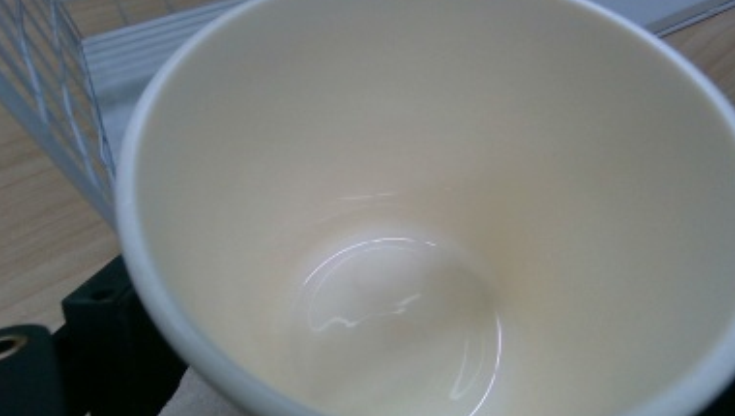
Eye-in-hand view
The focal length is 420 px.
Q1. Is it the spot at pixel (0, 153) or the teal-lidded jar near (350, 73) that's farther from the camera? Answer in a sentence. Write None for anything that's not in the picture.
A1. None

Q2. Locate the cup with one point. Write None for anything that's not in the picture.
A2. (434, 211)

